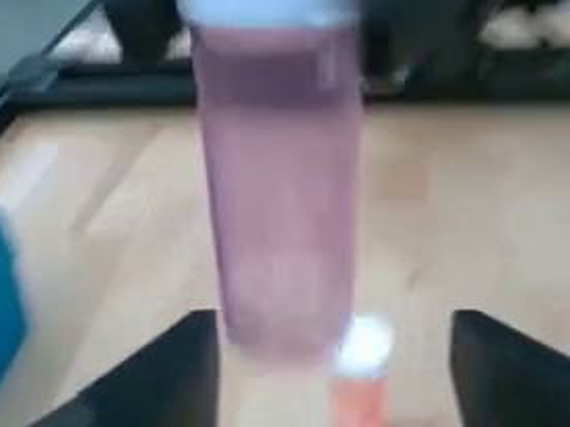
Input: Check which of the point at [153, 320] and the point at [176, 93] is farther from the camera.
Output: the point at [176, 93]
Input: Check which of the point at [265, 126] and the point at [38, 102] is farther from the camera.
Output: the point at [38, 102]
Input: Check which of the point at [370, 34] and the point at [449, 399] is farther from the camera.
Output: the point at [449, 399]
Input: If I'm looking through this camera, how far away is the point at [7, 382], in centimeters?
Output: 34 cm
